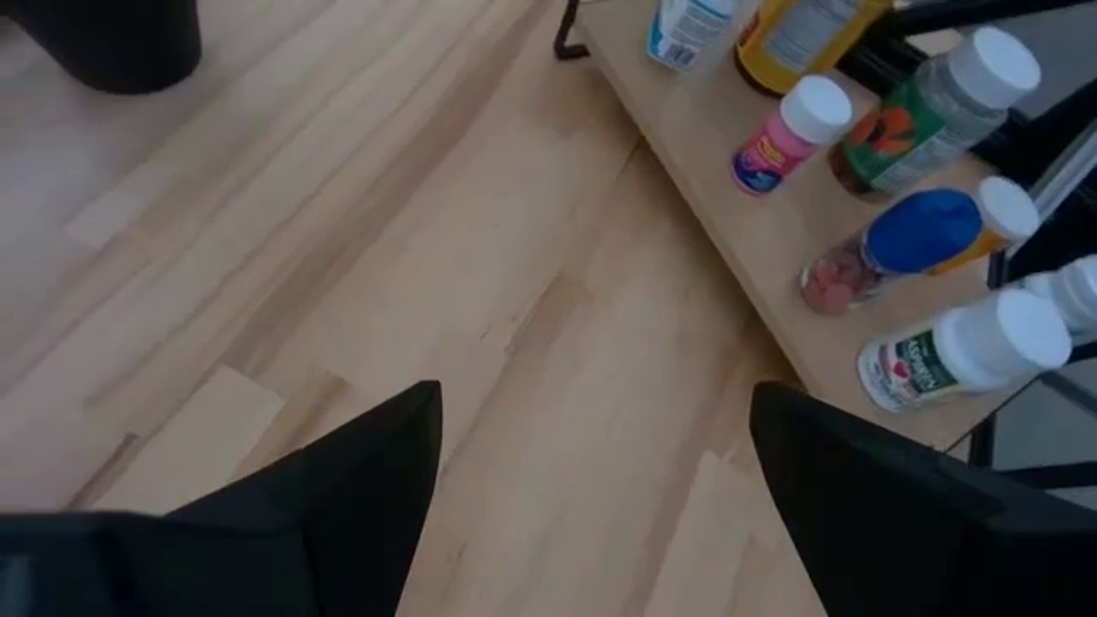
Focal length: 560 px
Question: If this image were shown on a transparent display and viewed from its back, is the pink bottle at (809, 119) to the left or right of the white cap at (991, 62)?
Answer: Right.

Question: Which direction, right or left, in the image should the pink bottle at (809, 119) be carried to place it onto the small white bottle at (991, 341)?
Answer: Right.

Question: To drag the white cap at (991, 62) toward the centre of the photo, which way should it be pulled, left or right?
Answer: Left.

